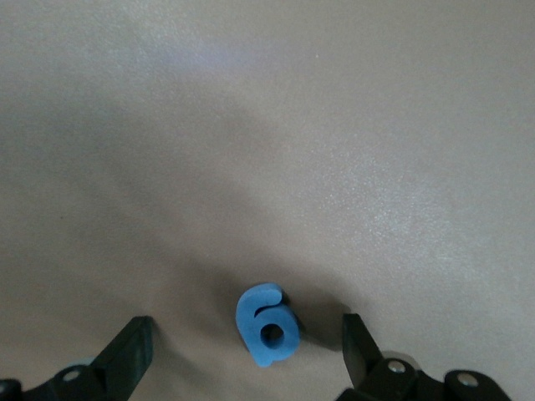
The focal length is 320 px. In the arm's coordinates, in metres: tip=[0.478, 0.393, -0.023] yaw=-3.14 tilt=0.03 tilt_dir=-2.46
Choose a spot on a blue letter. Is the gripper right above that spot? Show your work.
Blue letter: pixel (267, 326)
Where the gripper would land: (248, 319)
Error right in the picture ≈ 0.009 m
Error up in the picture ≈ 0.006 m (measured in the arm's xy plane; from this camera angle, the point appears below the landing spot)
Picture right, in the arm's axes = (cos(yaw), sin(yaw)) = (cos(-3.14), sin(-3.14)) = (-1.000, -0.002)
Picture up, in the arm's axes = (-sin(yaw), cos(yaw)) = (0.002, -1.000)
Move = error right · picture right + error up · picture up = 0.009 · (-1.000, -0.002) + 0.006 · (0.002, -1.000) = (-0.009, -0.006) m
New position = tip + move = (0.478, 0.393) + (-0.009, -0.006) = (0.469, 0.387) m
Length of the move = √((-0.009)² + (-0.006)²) = 0.011 m
Lined up (within 0.02 m)? 0.011 < 0.02, so yes
